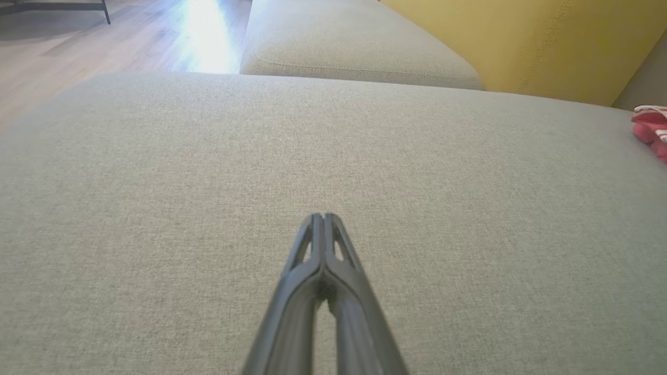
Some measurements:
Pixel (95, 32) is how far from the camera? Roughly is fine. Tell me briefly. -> About 1.63 metres.
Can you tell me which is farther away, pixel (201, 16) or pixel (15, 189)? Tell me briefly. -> My answer is pixel (201, 16).
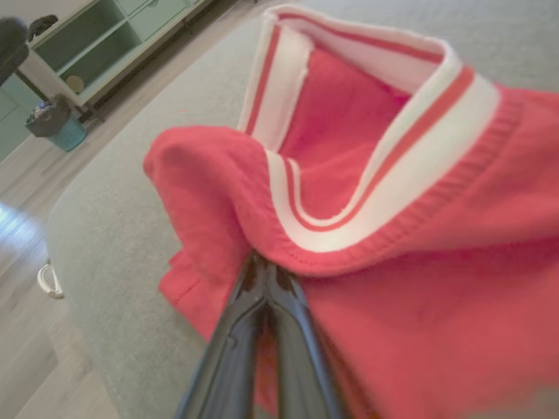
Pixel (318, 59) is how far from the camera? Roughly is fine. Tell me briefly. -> About 0.12 metres.
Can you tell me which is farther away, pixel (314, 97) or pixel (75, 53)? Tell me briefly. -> My answer is pixel (75, 53).
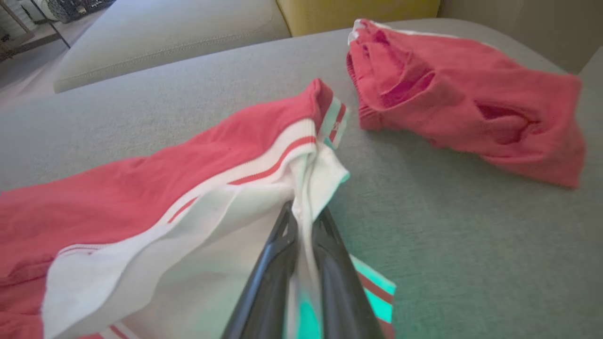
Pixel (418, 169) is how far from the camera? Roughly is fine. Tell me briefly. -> About 0.17 metres.
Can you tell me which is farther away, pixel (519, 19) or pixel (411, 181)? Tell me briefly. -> My answer is pixel (519, 19).
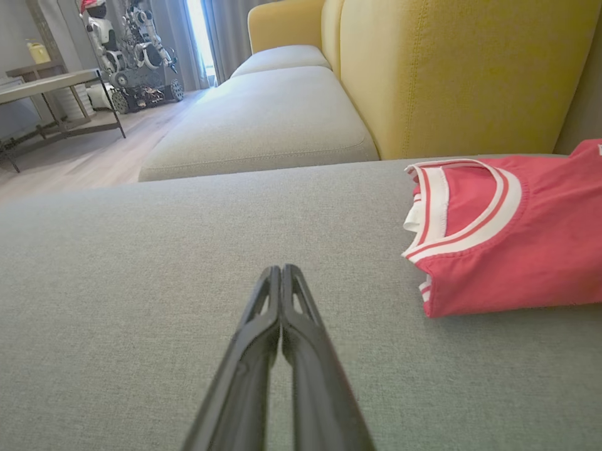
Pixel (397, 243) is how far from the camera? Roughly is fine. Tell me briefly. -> About 0.30 metres.
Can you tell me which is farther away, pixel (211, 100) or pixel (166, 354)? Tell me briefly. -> My answer is pixel (211, 100).
